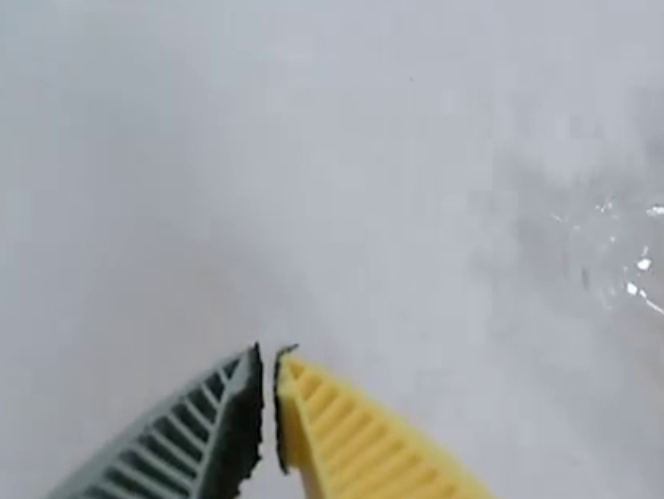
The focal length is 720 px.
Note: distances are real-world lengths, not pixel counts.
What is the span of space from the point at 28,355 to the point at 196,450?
16.3 centimetres

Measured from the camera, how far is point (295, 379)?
4.84 inches

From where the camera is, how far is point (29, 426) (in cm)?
23.3

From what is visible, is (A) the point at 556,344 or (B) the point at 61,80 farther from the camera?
(B) the point at 61,80

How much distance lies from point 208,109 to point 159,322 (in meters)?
0.078

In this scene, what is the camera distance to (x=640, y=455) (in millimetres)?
185

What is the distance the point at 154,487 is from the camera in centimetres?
9.3

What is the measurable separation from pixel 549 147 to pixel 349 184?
6.2cm

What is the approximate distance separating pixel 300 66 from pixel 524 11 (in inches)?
2.99

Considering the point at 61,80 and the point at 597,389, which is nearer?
the point at 597,389

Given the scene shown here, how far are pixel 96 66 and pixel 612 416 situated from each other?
217mm

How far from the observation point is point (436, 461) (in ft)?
0.330

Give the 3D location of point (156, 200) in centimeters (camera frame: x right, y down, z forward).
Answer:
(-6.1, -1.7, 24.8)

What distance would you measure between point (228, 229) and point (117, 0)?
11.5cm

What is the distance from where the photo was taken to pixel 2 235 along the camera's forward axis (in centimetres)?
26.2

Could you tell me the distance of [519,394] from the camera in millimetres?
197

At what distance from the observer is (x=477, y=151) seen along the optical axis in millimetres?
223

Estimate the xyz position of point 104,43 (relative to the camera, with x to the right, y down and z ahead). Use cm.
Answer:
(-8.8, -8.0, 27.9)

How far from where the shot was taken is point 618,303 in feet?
0.651

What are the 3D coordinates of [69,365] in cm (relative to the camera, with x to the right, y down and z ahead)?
(-8.6, 3.8, 23.6)
